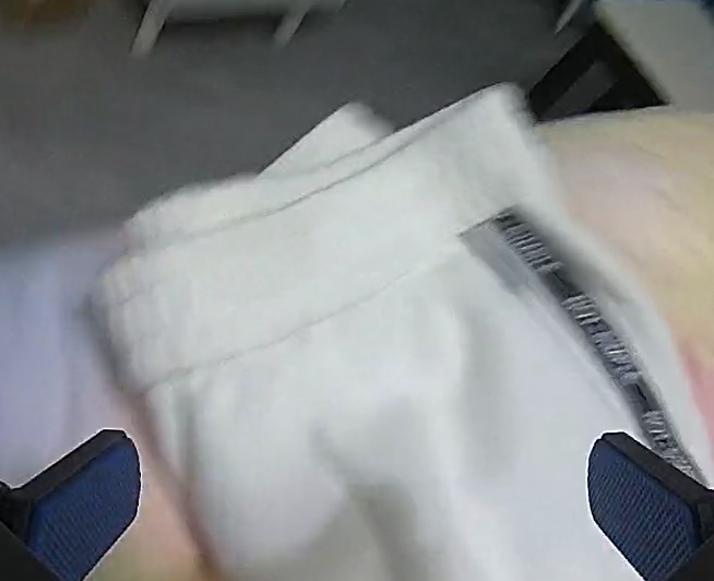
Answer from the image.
**If you stretched a string from pixel 551,32 straight to the white garment at 359,363, how long would it be?**
Close to 1.907 meters.

**Of the two, pixel 296,412 and pixel 151,76, which one is farther back?**
I think pixel 151,76.

**What's the distance from my viewpoint to the white garment at 359,363?**
0.300 meters from the camera.

**Of pixel 371,227 and pixel 551,32, which has the smaller depth?**
pixel 371,227

